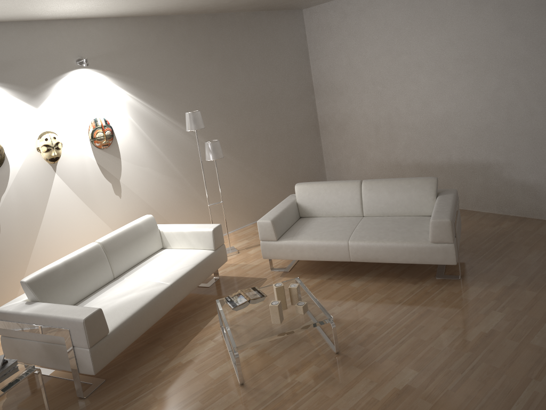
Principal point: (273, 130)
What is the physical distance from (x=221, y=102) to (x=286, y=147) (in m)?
1.25

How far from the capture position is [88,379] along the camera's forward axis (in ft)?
10.9

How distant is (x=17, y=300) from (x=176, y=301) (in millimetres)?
1172

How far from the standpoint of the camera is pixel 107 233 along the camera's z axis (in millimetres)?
5011

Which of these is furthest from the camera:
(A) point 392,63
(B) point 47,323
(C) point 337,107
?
(C) point 337,107

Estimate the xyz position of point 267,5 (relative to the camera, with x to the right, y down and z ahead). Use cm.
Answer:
(-6, -159, 597)

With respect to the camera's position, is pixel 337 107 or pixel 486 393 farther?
pixel 337 107

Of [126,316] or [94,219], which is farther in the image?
[94,219]

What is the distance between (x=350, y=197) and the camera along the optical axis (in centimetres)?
472

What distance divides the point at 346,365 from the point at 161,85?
11.8 ft

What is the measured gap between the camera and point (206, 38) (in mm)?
5834

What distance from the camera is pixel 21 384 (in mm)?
3396

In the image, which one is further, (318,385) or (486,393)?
(318,385)

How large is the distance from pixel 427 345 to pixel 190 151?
347cm

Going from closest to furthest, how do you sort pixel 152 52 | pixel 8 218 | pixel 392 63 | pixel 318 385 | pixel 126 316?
pixel 318 385, pixel 126 316, pixel 8 218, pixel 152 52, pixel 392 63

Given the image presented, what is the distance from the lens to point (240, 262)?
5.01 m

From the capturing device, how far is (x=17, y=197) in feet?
14.6

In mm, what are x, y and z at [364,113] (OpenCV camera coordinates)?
(1265, -223, 6424)

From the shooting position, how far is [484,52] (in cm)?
504

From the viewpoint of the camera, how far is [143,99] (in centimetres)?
528

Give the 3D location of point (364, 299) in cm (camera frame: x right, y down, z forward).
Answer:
(75, 139, 384)

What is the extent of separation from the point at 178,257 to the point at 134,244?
0.43m

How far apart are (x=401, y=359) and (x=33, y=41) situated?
4.23m
